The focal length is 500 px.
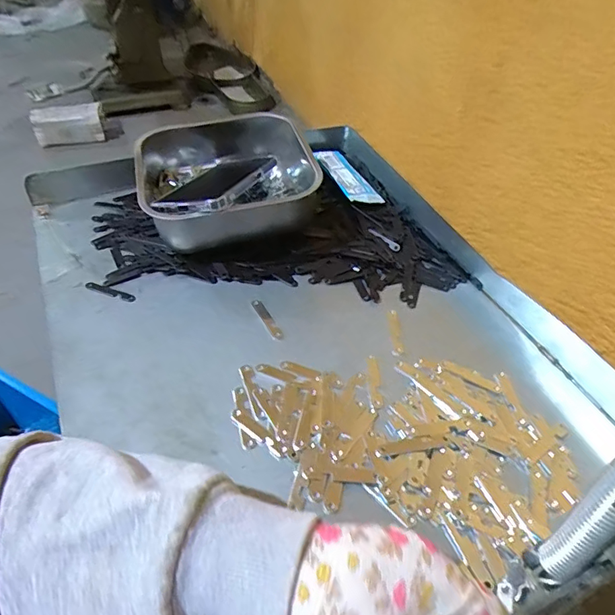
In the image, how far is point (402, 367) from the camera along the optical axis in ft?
1.392

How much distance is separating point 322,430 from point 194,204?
0.230m

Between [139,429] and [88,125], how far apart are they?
213.6 centimetres

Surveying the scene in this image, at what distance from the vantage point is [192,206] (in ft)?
1.479

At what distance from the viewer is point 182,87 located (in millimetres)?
2475

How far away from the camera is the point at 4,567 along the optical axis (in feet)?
0.783

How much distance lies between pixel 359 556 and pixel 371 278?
0.311 metres

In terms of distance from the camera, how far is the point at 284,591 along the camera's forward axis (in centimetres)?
21.6

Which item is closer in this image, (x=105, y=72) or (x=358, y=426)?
(x=358, y=426)

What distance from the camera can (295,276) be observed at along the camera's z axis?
0.500 metres

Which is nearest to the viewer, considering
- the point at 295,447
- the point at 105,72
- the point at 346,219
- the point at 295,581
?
the point at 295,581

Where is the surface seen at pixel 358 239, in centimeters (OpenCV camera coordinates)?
(5.5, -7.3, 53.4)

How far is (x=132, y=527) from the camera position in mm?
235

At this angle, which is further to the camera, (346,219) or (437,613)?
(346,219)

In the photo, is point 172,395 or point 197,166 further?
point 197,166

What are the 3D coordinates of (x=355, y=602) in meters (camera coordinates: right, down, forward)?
(0.020, 0.126, 0.212)

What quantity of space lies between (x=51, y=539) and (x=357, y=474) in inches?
7.62

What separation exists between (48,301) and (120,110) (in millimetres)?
2144

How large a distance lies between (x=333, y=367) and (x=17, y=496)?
9.44 inches

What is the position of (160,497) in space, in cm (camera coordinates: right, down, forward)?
(-7.0, 9.0, 23.7)

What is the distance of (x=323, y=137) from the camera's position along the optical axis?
66.8 centimetres

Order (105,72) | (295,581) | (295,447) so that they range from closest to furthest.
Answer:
(295,581), (295,447), (105,72)

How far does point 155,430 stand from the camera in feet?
1.200
